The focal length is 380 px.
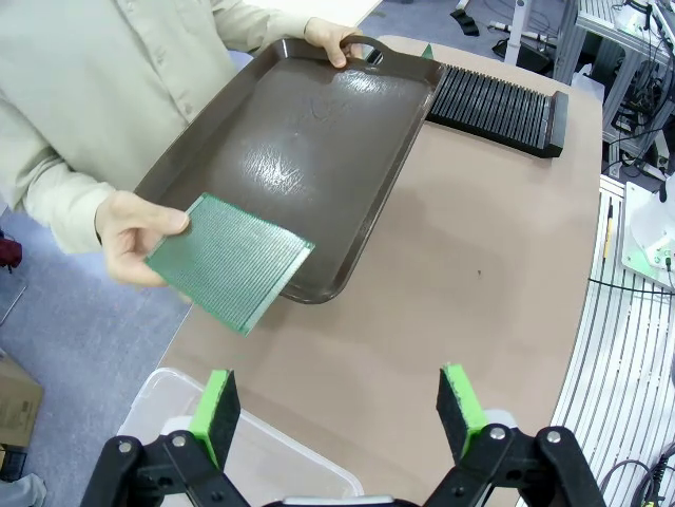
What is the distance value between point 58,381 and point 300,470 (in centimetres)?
162.3

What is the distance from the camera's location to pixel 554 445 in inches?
3.46

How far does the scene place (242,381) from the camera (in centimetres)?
54.6

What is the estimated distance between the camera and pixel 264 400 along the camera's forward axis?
1.737ft

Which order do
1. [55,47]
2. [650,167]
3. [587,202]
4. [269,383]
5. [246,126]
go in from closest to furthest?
[55,47], [246,126], [269,383], [587,202], [650,167]

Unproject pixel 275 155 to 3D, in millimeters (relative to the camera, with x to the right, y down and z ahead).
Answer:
(-77, -130, 464)

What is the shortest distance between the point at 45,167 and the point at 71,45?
17.7 cm

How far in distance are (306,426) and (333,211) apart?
1.001 ft

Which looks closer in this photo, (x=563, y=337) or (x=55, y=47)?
(x=55, y=47)

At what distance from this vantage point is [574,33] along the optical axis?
3.913 ft

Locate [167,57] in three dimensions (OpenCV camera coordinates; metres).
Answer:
(-0.241, -0.285, 0.451)

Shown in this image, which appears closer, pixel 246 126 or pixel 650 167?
pixel 246 126

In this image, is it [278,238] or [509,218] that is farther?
[509,218]

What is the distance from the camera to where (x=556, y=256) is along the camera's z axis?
0.567m

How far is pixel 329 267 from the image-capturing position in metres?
0.391

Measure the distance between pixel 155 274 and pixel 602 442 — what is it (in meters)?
0.777

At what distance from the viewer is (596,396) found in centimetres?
57.5

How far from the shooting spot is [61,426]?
1.322m

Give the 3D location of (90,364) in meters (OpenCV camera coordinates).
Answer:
(-1.135, 0.486, 1.449)

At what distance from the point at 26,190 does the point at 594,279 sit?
1.028 metres

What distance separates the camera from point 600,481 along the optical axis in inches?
19.84

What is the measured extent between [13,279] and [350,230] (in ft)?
7.902

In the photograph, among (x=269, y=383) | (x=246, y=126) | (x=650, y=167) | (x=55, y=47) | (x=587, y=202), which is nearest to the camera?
(x=55, y=47)
